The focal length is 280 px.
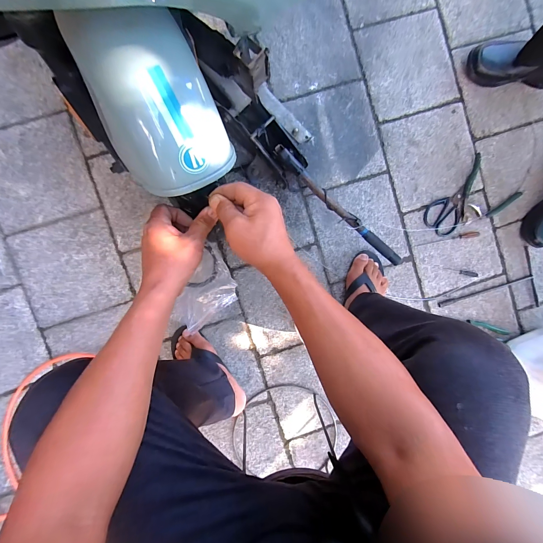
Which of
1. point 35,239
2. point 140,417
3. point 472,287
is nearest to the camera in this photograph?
point 140,417

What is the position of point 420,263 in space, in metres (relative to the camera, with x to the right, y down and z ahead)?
(0.420, -0.023, 0.791)

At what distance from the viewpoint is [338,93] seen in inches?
29.56

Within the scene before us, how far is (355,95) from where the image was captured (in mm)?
754

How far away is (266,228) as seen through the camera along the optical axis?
349mm

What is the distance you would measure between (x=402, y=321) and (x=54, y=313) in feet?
2.674

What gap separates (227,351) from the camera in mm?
766

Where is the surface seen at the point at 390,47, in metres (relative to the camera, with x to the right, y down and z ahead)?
(0.315, -0.590, 0.742)

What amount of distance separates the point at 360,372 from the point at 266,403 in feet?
1.873

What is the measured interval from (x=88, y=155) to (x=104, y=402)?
67.2 centimetres

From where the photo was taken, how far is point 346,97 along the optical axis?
2.470ft

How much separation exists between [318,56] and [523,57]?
1.618ft

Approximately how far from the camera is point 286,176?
0.690 metres

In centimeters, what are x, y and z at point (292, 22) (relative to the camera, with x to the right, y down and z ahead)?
(5.5, -64.4, 72.7)

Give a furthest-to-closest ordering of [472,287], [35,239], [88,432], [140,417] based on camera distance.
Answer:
[472,287] → [35,239] → [140,417] → [88,432]

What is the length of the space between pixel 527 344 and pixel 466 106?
2.182 ft

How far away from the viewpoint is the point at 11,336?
0.709 metres

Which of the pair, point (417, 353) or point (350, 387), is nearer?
point (350, 387)

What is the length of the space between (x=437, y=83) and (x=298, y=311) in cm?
81.1

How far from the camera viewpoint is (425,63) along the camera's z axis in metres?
0.754

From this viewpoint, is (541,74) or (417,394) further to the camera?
(541,74)

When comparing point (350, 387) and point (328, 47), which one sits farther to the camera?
point (328, 47)

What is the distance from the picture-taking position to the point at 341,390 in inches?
11.84
